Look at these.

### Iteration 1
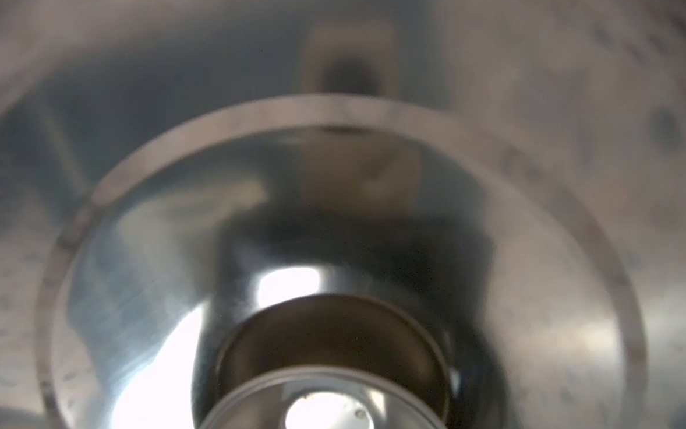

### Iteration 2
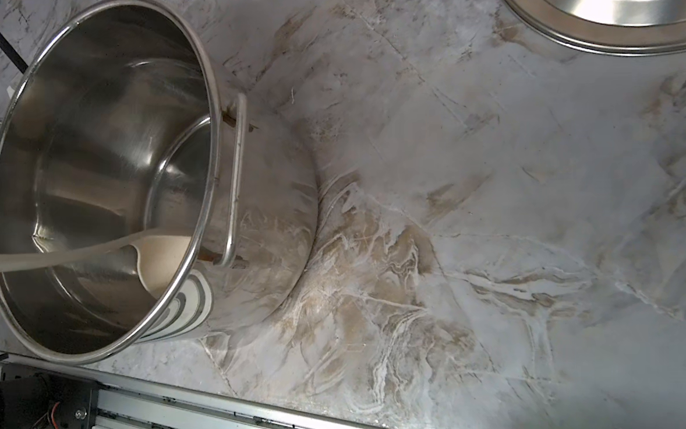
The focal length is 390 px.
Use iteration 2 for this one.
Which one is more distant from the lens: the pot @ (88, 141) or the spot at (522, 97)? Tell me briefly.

The pot @ (88, 141).

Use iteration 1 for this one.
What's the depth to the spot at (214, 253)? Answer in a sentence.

I'd estimate 3.8 inches.


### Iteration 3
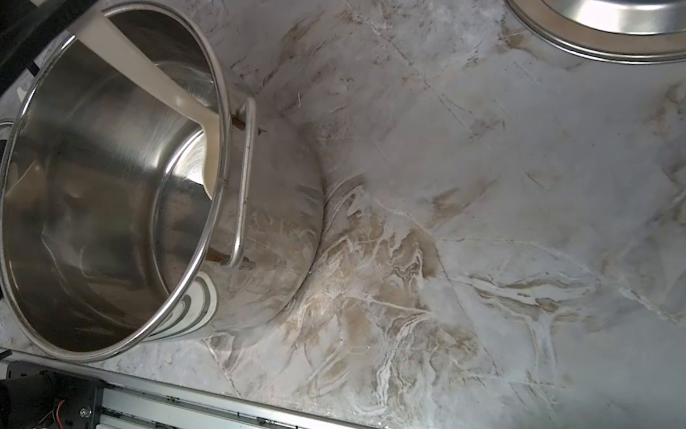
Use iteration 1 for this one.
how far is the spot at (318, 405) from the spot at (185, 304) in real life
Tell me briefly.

~1.6 inches

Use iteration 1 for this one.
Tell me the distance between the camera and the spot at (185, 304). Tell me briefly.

About 3.9 inches from the camera.

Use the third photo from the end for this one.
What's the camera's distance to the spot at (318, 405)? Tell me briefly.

3.5 inches from the camera.

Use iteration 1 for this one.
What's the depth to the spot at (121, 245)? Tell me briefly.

Somewhere near 3.8 inches.

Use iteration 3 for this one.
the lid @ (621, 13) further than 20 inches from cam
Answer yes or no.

No

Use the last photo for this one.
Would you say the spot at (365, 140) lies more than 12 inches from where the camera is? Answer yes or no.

Yes

